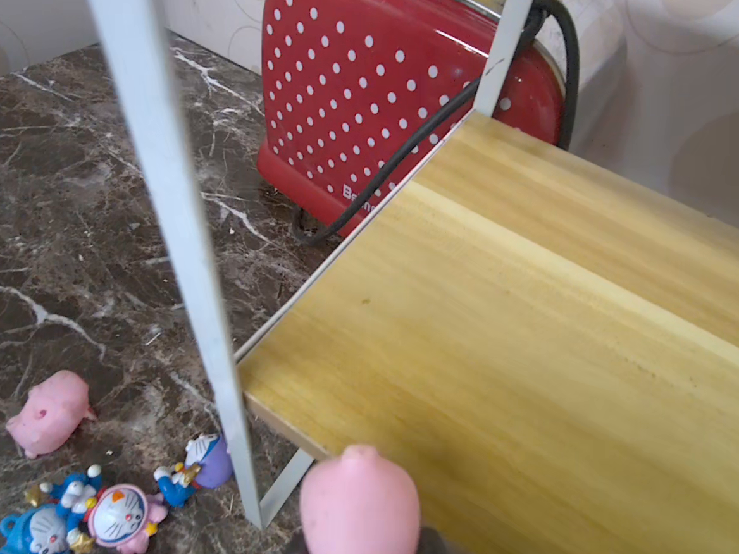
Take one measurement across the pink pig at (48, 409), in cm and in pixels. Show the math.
Actual size ≈ 3.4 cm
Opposite edges: (32, 388), (69, 436)
Size in pixels = sqrt((69 - 32)^2 + (436 - 388)^2) = 61 px
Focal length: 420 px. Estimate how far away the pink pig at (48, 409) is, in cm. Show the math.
Depth = focal length * actual size / size in pixels = 420 * 3.4 / 61 = 23.4 cm
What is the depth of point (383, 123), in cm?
29.7
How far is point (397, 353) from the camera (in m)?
0.139
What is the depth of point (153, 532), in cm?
23.7
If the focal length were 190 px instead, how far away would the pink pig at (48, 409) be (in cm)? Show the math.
Depth = focal length * actual size / size in pixels = 190 * 3.4 / 61 = 10.6 cm
